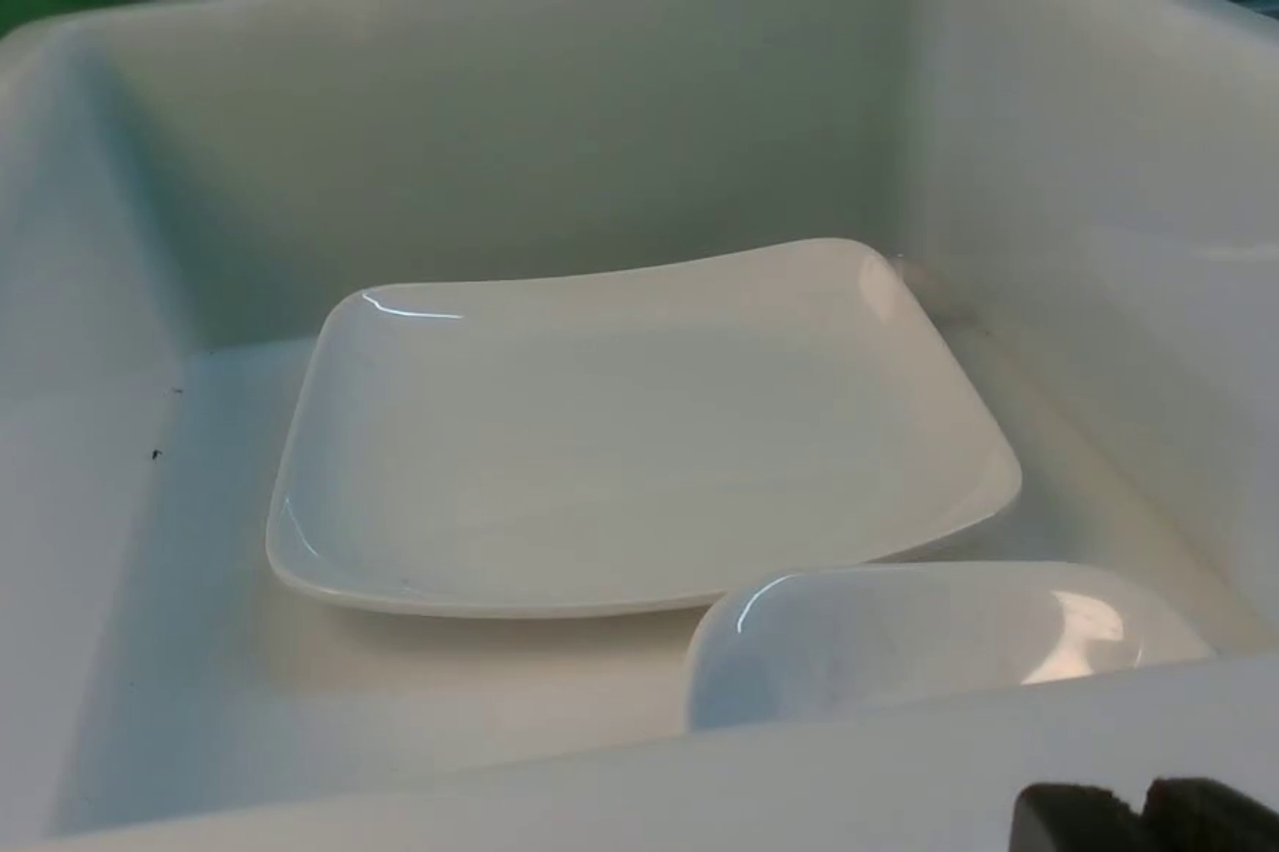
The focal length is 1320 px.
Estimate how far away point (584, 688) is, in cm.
38.7
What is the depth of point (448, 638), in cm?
41.1
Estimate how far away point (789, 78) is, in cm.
56.3
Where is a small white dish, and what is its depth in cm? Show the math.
Pixel: (588, 445)
Edges: (280, 474), (978, 398)
Size in the image = √((978 − 280)² + (474 − 398)²) = 702 px
Physical size ≈ 26.1 cm
Depth = focal length × physical size ÷ size in the image = 1320 × 26.1 ÷ 702 = 49.1 cm
